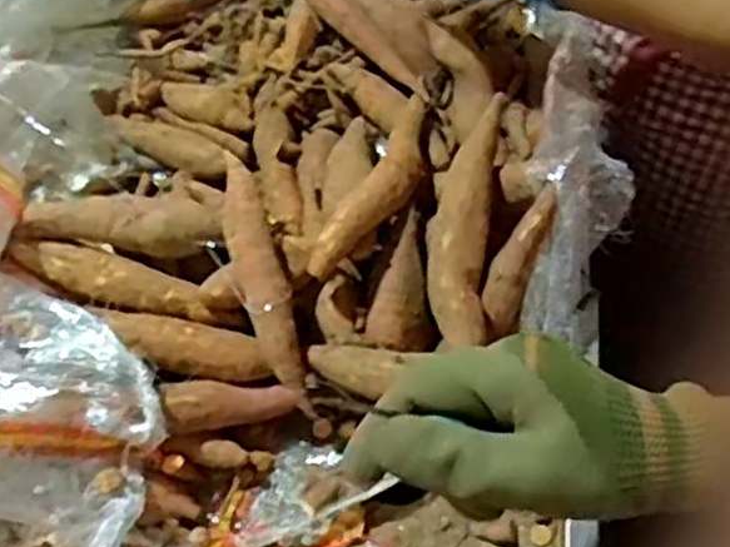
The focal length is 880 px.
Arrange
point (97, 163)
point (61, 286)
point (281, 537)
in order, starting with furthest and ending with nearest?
point (97, 163) > point (61, 286) > point (281, 537)

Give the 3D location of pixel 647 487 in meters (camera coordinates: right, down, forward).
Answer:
(0.113, 0.085, 0.341)

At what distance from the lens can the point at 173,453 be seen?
0.536 meters

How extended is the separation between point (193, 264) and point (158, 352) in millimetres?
66

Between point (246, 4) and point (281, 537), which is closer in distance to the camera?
point (281, 537)

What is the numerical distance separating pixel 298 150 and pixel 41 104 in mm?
172

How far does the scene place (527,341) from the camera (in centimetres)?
35.6

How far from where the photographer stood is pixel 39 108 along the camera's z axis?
2.012 feet

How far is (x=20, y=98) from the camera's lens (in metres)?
0.599

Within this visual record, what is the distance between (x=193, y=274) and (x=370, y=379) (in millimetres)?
141

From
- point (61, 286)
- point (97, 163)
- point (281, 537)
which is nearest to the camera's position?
point (281, 537)

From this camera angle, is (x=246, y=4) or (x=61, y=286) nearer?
(x=61, y=286)

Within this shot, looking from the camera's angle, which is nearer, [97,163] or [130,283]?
[130,283]

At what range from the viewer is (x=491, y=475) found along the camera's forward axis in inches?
13.34

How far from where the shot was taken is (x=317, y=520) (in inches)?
20.65

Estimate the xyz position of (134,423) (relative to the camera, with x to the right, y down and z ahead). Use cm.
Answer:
(-12.8, 8.5, 50.7)

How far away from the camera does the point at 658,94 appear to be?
2.015 ft

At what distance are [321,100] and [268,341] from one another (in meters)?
0.232

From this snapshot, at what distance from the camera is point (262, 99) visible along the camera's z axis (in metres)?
0.668

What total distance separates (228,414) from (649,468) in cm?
27.2

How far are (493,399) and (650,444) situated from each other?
0.065 metres

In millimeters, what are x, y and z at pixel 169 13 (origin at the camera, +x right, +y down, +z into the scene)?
(-151, -204, 715)

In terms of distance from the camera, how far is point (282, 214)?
1.989 ft
